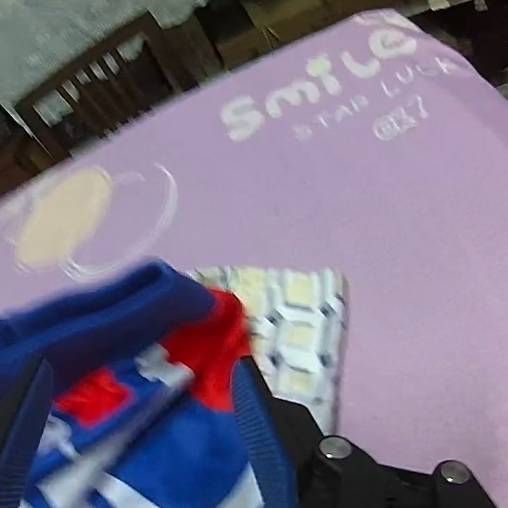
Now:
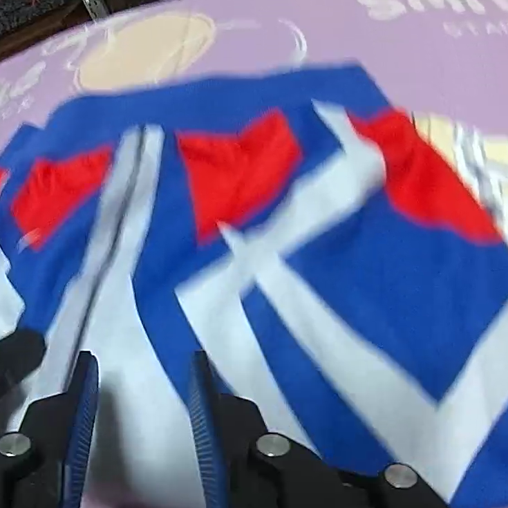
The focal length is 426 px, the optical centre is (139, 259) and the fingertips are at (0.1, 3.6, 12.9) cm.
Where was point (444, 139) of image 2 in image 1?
[253, 290]
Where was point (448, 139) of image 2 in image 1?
[258, 287]
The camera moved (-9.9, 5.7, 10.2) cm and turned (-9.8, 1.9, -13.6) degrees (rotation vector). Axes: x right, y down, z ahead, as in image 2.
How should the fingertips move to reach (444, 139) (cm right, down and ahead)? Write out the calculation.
Match in image 1: (253, 290)
Lens distortion: too large to triangulate
Depth ≈ 18.7 cm
Right of the camera ≈ 17.2 cm
Down from the camera ≈ -6.7 cm
Offset = (right, down, depth) - fingertips = (17.2, -6.7, 18.7) - (0.1, 3.6, 12.9) = (17.1, -10.3, 5.8) cm
Would the fingertips close on that exact spot? no
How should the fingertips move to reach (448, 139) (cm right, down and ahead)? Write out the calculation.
Match in image 1: (258, 287)
Lens distortion: too large to triangulate
Depth ≈ 18.5 cm
Right of the camera ≈ 17.4 cm
Down from the camera ≈ -6.8 cm
Offset = (right, down, depth) - fingertips = (17.4, -6.8, 18.5) - (0.1, 3.6, 12.9) = (17.3, -10.4, 5.6) cm
Would the fingertips close on that exact spot? no
